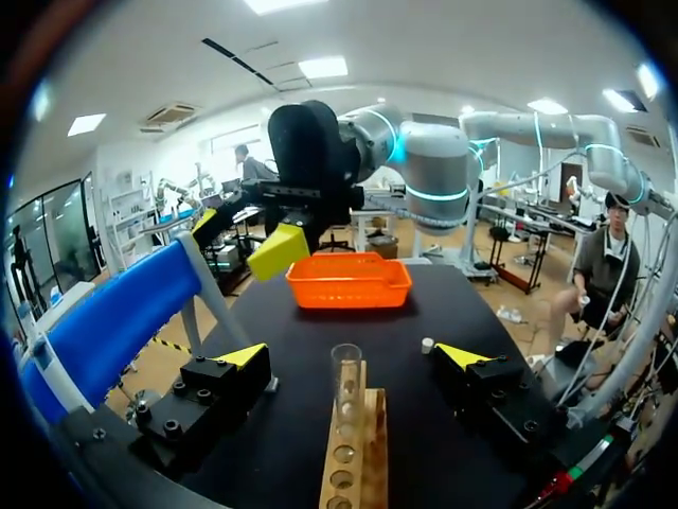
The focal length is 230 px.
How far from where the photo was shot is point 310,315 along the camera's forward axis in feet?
1.710

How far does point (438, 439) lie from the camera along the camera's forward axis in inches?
9.06

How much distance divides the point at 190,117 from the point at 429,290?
188.45 inches

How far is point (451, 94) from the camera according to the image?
2.733 meters

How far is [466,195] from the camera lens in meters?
0.313

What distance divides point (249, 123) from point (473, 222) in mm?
5082

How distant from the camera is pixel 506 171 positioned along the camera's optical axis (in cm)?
448.9

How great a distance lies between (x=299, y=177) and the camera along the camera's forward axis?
20.2 centimetres

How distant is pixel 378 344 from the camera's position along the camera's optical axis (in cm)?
42.9

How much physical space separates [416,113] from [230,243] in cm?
486.6

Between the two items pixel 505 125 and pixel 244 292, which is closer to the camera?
pixel 505 125

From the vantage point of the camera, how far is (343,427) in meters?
0.193

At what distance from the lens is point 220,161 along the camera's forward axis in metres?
4.820

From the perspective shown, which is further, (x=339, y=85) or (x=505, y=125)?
(x=339, y=85)

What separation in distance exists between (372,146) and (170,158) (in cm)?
570.9

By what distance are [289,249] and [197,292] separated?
17.8 cm

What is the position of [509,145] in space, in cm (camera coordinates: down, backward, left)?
(-315.6, -419.6, -419.6)

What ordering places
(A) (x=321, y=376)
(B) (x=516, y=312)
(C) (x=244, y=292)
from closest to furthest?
(A) (x=321, y=376)
(C) (x=244, y=292)
(B) (x=516, y=312)

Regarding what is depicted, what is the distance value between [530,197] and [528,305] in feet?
10.678

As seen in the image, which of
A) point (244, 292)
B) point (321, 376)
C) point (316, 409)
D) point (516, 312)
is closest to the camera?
point (316, 409)

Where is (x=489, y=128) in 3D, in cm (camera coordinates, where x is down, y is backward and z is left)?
(-36.8, -43.6, -37.8)

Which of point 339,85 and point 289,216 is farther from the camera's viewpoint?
point 339,85

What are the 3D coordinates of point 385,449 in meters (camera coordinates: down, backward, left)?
(0.231, -0.211, -0.044)
